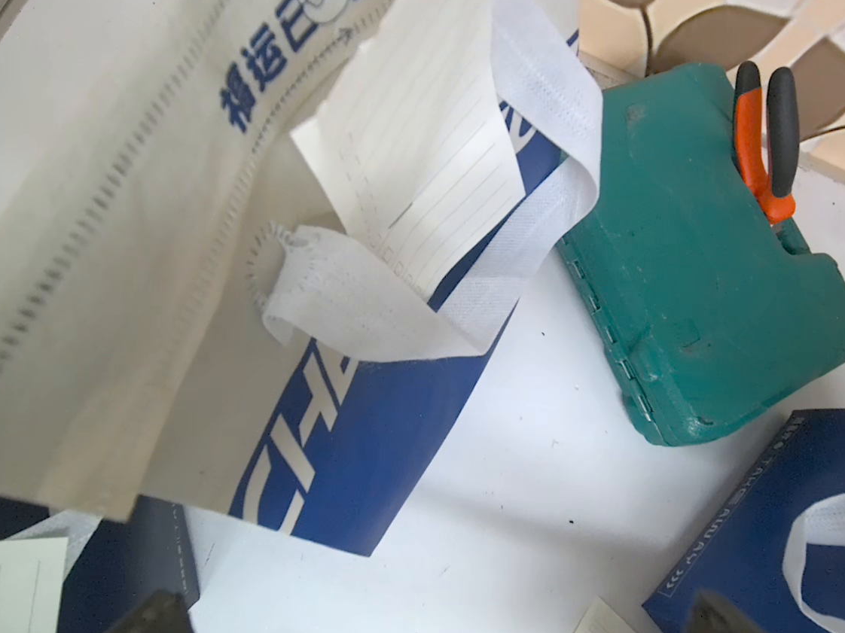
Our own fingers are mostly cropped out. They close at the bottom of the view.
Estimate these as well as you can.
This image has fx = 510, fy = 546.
Question: What is the Euclidean distance from the gripper fingertips to the back bag at (365, 445)? I need it in cm.
Answer: 9.8

